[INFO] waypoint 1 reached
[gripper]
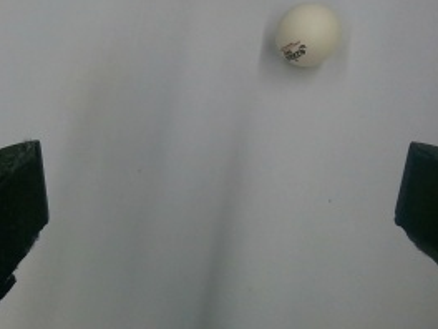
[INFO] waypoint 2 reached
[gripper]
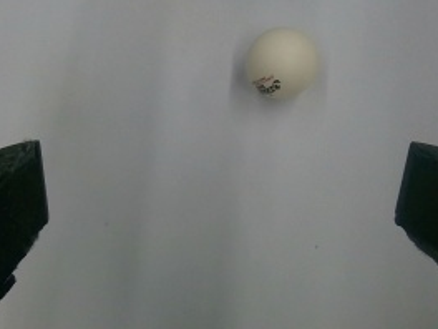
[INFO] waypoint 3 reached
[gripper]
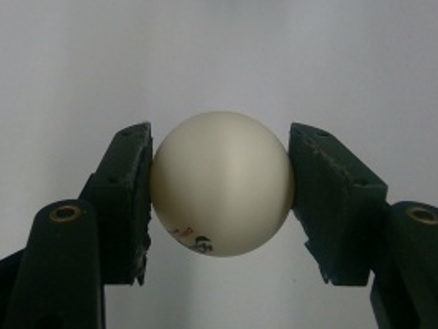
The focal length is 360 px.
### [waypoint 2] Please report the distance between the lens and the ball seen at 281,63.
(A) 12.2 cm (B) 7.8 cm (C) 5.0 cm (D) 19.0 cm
D

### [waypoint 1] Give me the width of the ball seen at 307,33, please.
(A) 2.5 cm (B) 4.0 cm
B

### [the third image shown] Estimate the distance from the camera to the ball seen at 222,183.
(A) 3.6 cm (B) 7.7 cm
B

